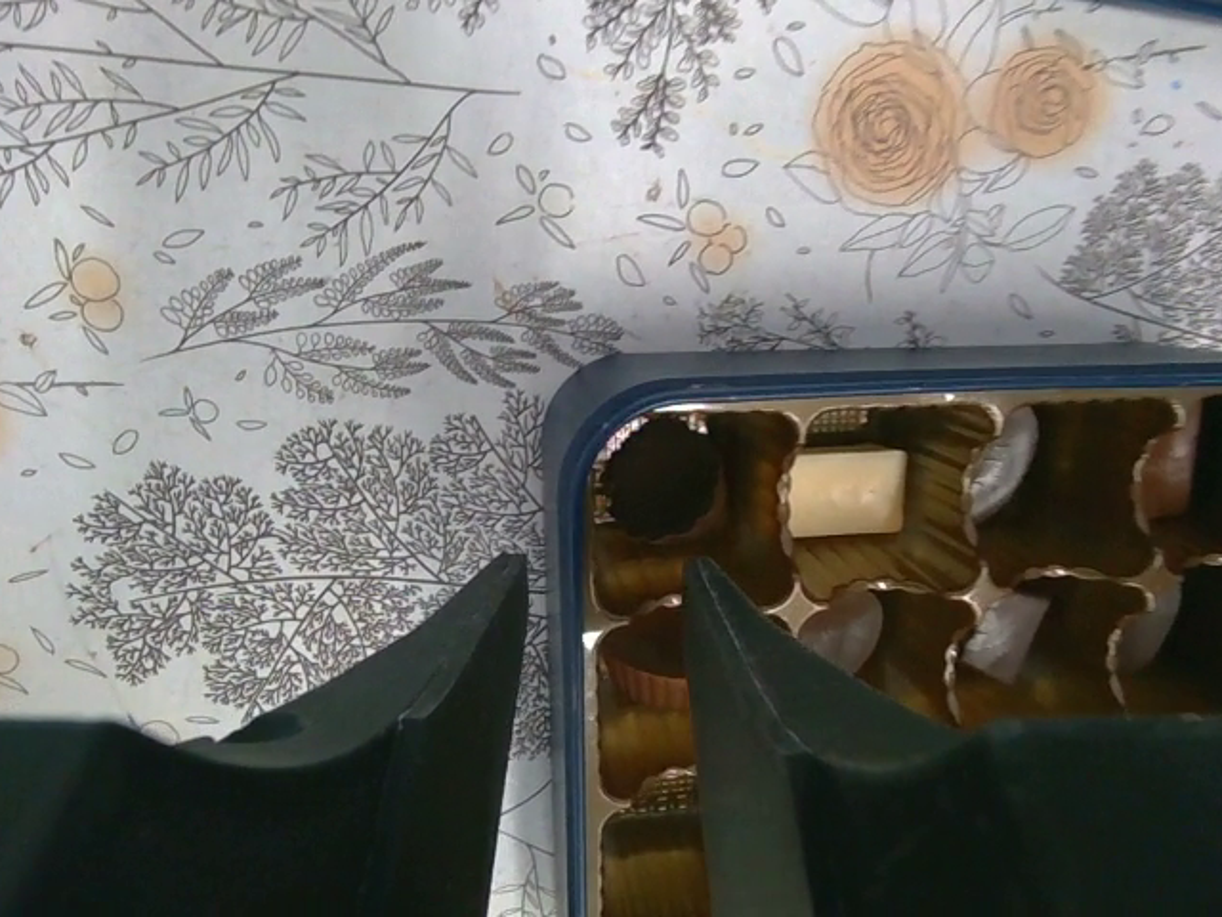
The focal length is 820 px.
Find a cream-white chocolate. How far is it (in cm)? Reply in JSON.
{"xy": [846, 488], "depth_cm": 19.9}
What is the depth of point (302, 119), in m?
0.182
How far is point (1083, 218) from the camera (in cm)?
21.4
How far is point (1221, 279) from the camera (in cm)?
22.4
